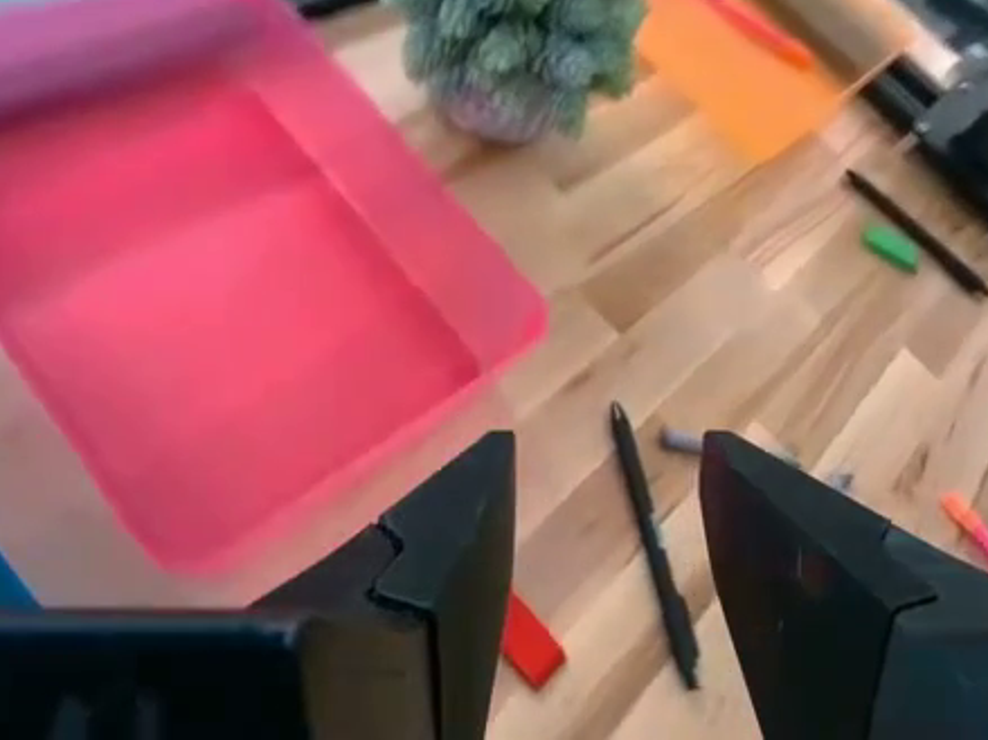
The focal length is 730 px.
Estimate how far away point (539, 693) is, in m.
0.319
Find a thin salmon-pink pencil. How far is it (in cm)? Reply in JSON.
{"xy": [962, 513], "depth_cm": 44.7}
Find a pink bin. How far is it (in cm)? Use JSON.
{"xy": [246, 291], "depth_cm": 36.1}
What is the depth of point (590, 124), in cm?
50.6
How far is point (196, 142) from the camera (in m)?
0.388
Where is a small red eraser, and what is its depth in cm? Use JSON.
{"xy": [532, 648], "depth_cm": 32.3}
